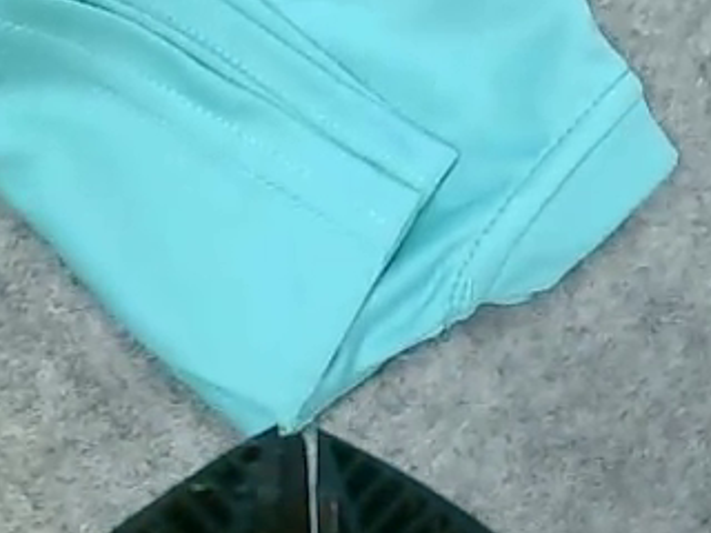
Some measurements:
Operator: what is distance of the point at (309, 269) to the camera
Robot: 10.3 in
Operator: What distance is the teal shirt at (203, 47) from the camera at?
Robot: 9.6 in
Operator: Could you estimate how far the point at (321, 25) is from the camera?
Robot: 9.8 in
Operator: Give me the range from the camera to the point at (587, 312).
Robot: 10.9 in
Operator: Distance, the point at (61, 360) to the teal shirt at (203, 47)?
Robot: 3.3 in
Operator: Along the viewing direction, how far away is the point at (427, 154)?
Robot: 10.2 in
